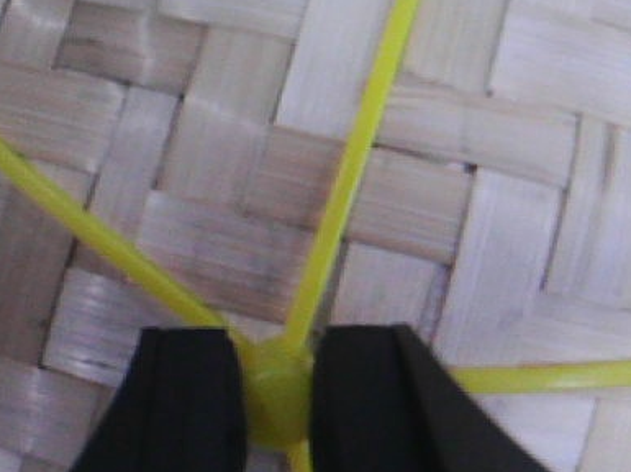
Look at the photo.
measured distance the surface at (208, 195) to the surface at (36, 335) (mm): 38
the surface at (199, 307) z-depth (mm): 135
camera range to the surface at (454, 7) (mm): 140
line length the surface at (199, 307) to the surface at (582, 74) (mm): 79
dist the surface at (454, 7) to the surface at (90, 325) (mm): 83
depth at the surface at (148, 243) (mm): 135
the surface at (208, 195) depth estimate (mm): 135
